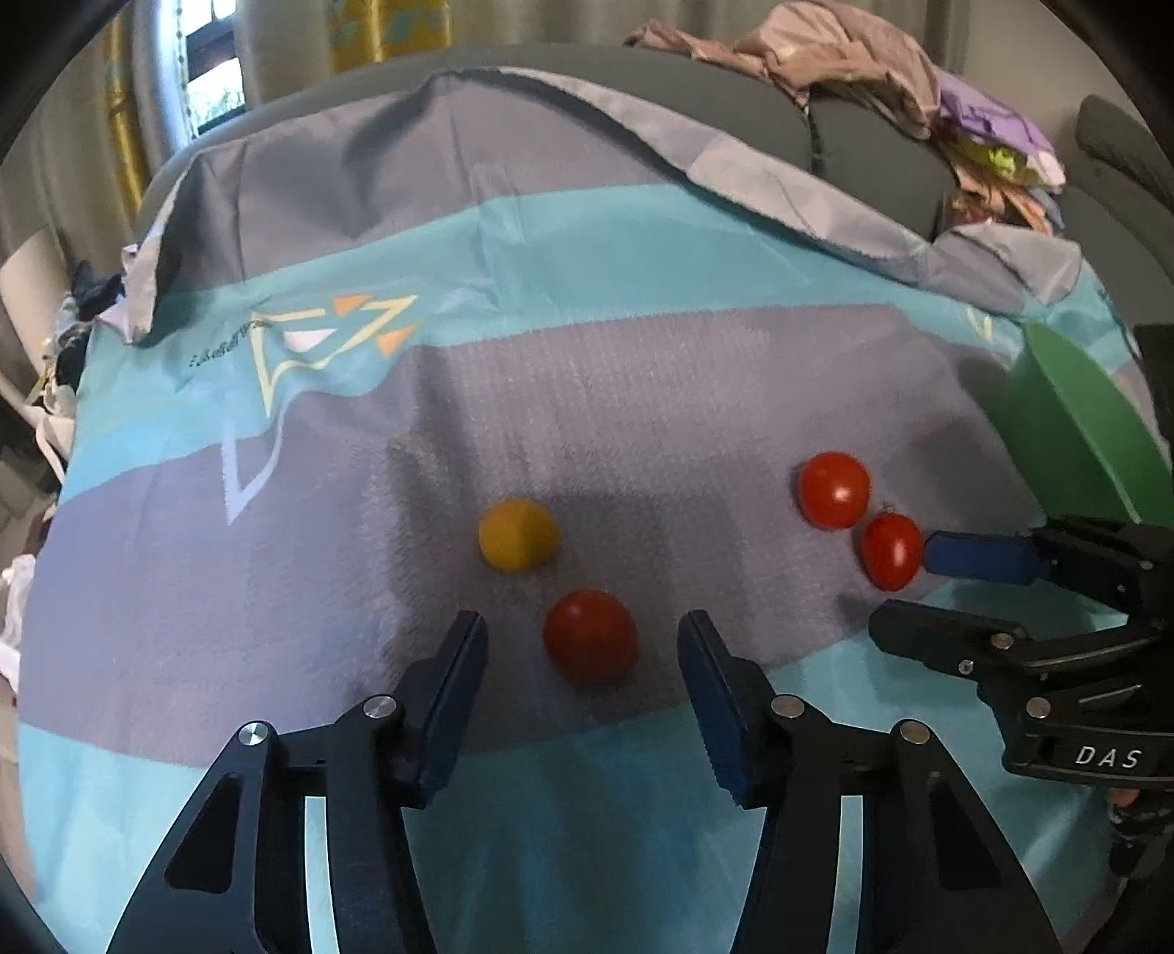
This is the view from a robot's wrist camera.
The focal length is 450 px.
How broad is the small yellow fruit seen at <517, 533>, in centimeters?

2.7 cm

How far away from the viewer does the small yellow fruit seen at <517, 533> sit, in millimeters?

144 mm

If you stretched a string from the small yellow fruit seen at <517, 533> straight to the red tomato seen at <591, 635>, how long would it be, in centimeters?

4.1 cm

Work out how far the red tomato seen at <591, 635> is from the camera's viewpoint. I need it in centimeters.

12.3 cm

